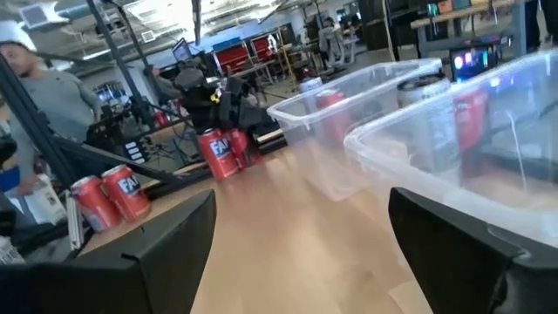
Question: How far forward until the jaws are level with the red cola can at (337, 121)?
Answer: Around 29.6 centimetres to go.

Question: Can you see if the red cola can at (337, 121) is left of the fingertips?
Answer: no

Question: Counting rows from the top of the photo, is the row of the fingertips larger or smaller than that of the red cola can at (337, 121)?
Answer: The row number is larger for the fingertips.

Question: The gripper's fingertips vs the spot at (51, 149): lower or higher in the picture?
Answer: The gripper's fingertips are lower in the picture.

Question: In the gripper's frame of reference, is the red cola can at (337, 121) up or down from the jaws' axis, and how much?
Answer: It's 3.7 centimetres down.

